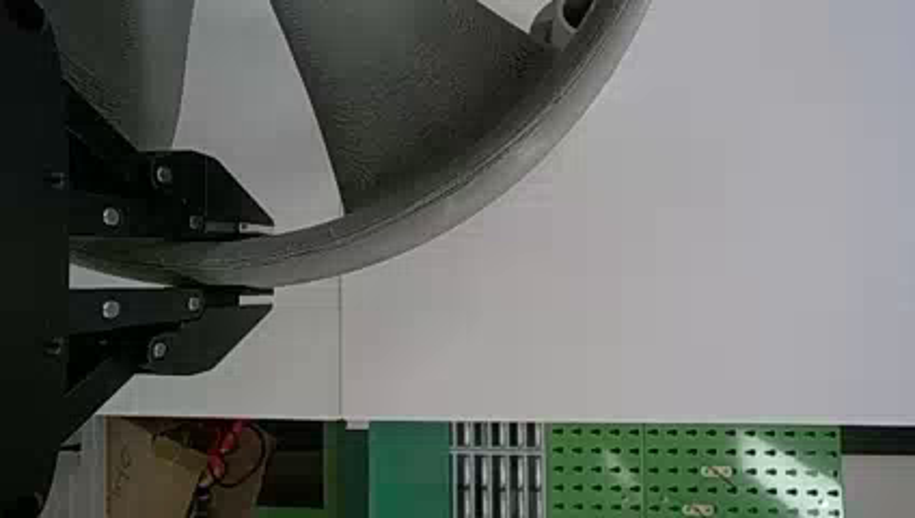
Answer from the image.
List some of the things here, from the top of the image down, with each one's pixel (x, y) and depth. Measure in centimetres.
1. metal grate: [497, 469], 108.4 cm
2. green perforated board: [594, 471], 121.7 cm
3. metal grate: [594, 471], 121.7 cm
4. cardboard box: [152, 473], 74.3 cm

